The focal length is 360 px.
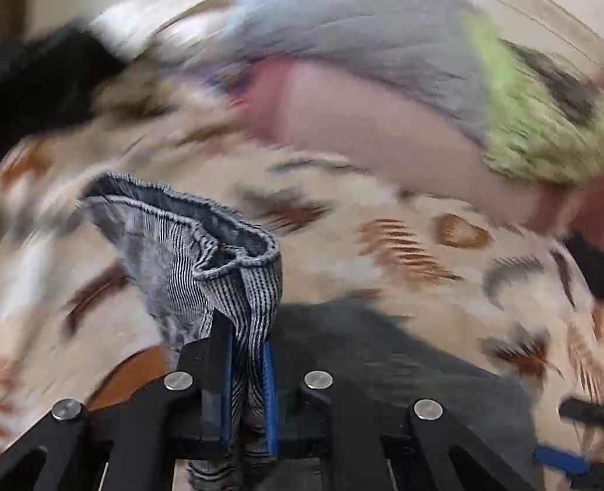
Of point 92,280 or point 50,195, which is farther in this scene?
point 50,195

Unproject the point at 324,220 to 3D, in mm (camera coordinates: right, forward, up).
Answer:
(31, 486, 33)

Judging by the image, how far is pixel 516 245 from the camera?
618 millimetres

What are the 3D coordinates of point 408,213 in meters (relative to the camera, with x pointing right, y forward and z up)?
(0.180, 0.577, 0.051)

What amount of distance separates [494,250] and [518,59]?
0.425 metres

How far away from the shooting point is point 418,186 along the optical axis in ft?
2.353

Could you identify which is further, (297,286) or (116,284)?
(297,286)

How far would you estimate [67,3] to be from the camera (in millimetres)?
756

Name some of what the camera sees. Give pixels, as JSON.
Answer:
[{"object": "denim pants", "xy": [197, 261]}]

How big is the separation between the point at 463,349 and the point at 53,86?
672mm

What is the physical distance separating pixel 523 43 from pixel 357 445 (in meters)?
1.023

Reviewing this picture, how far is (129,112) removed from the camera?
560 mm

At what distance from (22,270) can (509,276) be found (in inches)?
25.46

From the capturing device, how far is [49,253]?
0.887 ft

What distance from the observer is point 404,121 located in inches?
26.53

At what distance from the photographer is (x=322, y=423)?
3.02 inches

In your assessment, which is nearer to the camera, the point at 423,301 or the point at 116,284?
the point at 116,284

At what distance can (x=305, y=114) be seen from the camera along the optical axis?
0.679 m
